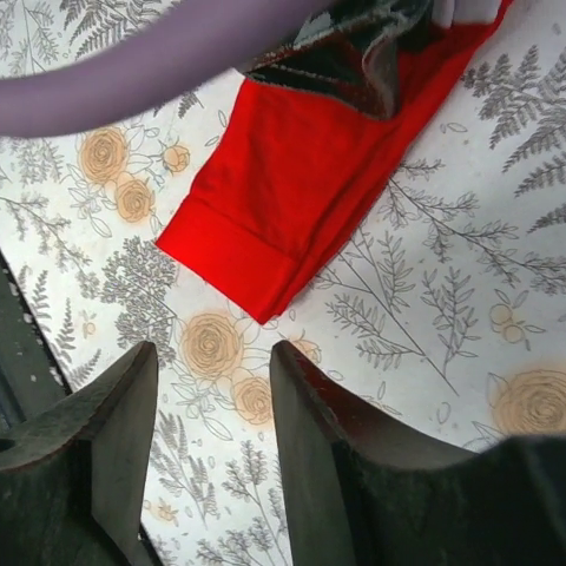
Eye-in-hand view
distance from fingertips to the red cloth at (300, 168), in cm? ~16 cm.
